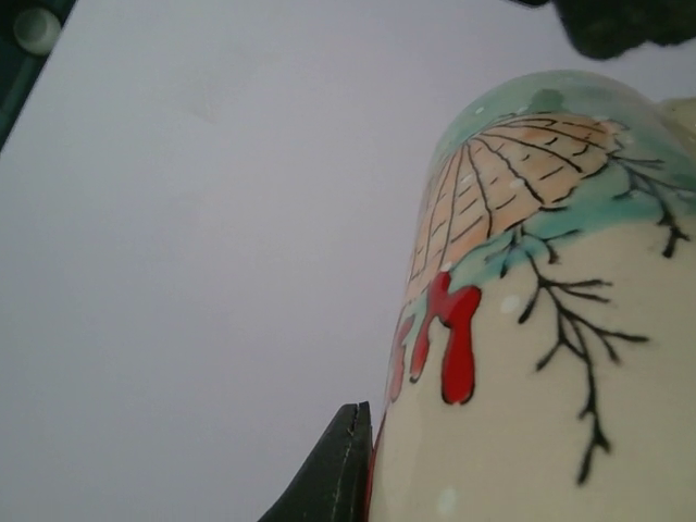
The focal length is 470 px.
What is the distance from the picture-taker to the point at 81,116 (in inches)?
23.82

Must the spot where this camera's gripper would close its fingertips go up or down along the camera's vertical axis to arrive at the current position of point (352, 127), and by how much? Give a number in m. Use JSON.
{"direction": "up", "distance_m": 0.174}

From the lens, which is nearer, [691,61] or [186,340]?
[691,61]

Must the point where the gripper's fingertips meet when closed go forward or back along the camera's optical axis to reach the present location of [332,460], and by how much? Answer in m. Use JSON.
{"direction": "back", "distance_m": 0.026}

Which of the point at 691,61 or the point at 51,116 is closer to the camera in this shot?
the point at 691,61

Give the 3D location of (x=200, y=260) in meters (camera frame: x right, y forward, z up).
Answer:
(-0.167, 0.555, 0.001)

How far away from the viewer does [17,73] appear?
1.709m

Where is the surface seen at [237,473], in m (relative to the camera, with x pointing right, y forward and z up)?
(-0.123, 0.539, -0.239)

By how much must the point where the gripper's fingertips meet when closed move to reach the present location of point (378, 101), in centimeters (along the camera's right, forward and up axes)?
(2.3, 39.3, 20.0)

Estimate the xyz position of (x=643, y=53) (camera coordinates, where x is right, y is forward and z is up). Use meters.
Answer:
(0.268, 0.403, 0.189)

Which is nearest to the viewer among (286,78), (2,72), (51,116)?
(286,78)

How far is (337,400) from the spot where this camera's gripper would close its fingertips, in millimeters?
420

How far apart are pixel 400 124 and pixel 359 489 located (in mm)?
454

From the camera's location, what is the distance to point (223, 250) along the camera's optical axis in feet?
1.791

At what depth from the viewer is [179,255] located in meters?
0.563

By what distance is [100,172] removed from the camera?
23.48 inches

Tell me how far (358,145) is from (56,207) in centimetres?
39.9

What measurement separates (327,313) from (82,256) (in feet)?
1.076

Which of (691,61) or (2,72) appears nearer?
(691,61)

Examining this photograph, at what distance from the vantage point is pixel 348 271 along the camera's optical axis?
0.497 metres

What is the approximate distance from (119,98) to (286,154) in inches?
9.21

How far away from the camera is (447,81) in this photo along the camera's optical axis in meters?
0.464

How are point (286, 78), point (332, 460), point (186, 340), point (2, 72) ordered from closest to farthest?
point (332, 460), point (286, 78), point (186, 340), point (2, 72)

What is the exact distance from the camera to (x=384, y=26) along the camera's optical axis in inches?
19.17

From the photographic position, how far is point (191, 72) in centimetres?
56.0

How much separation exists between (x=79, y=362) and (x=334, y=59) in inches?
18.84

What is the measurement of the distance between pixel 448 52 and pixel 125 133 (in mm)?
391
